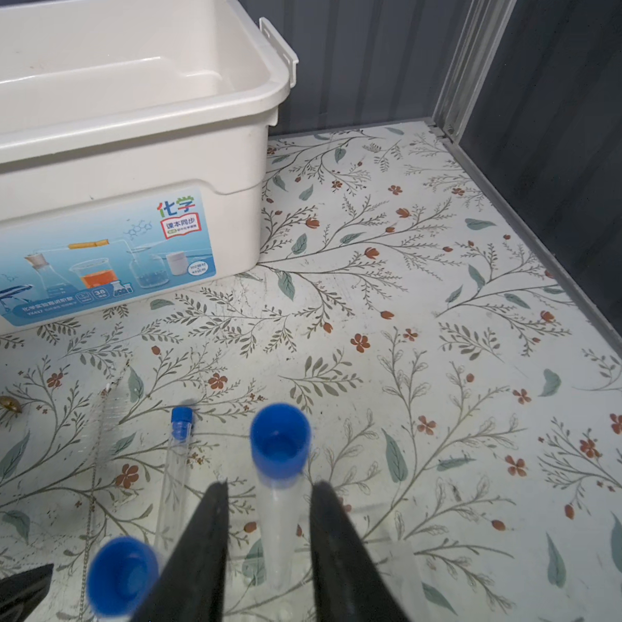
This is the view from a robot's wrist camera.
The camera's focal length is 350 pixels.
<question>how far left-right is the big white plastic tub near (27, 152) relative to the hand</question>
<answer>From here, 0.128 metres left.</answer>
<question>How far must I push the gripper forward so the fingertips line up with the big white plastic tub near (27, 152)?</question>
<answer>0.141 metres forward.</answer>
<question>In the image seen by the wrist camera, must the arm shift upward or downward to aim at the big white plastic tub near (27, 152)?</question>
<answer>Shift up, then it points at the big white plastic tub near (27, 152).</answer>
